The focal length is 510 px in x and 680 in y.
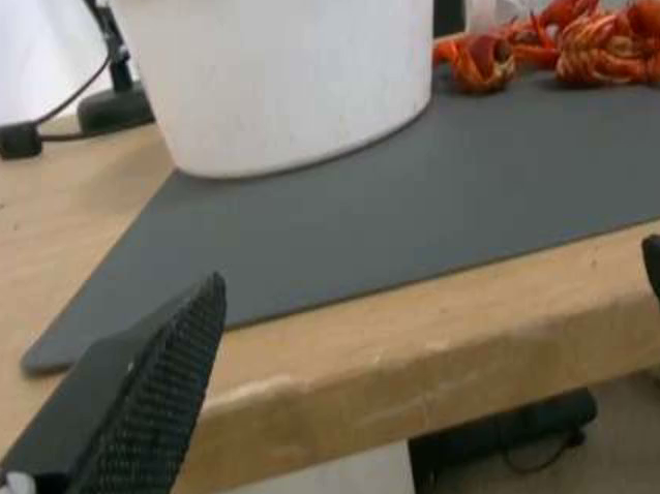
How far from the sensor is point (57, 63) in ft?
2.53

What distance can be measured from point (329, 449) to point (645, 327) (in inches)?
4.22

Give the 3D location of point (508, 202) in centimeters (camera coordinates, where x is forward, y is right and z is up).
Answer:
(22.6, 8.3, 1.6)

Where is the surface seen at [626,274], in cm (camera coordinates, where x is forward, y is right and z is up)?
(16.1, 10.1, -0.7)

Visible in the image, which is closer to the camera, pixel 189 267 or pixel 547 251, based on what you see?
pixel 547 251

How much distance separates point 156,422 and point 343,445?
0.09 meters

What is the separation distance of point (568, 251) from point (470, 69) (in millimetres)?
210

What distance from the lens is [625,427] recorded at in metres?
1.12

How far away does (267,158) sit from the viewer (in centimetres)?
31.7

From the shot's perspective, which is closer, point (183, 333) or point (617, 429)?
point (183, 333)

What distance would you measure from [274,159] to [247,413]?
6.90 inches

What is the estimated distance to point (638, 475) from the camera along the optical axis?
3.337 ft

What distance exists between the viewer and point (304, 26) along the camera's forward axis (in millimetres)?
285

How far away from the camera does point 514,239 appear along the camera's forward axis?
0.20 m

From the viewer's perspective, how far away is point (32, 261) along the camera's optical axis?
0.31 metres

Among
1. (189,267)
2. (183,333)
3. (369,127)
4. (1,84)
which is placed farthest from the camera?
(1,84)

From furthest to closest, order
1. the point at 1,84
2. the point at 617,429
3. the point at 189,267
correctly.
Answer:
the point at 617,429 → the point at 1,84 → the point at 189,267

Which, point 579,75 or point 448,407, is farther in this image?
point 579,75

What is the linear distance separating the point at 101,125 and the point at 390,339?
50.4 centimetres

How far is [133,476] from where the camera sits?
0.275 feet

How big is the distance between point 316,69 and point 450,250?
0.451 ft

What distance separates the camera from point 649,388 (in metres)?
1.20

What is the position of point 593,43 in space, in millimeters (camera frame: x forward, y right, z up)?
(327, 182, 106)
